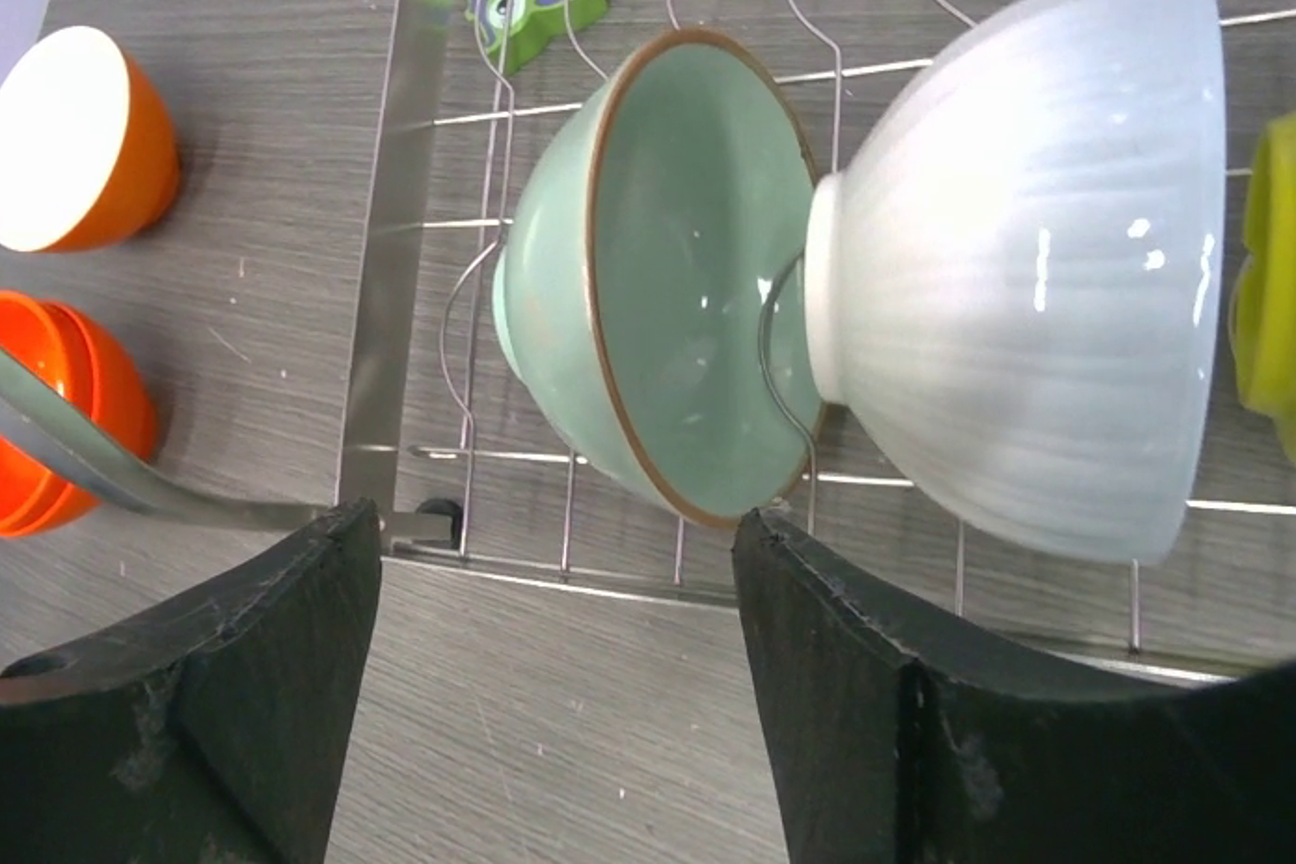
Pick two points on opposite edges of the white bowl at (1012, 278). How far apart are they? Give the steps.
Physical size ≈ 7.3 cm
Edge pixels: (807, 256), (1220, 267)
Apparent size = sqrt((1220 - 807)^2 + (267 - 256)^2) = 413 px
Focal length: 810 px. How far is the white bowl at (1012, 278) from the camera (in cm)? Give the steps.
Distance from the camera = focal length * physical size / apparent size = 810 * 7.3 / 413 = 14.3 cm
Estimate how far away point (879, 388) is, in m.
0.16
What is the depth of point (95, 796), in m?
0.06
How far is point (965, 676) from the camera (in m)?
0.07
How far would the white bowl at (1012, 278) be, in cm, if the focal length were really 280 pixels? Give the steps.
Distance from the camera = focal length * physical size / apparent size = 280 * 7.3 / 413 = 4.9 cm
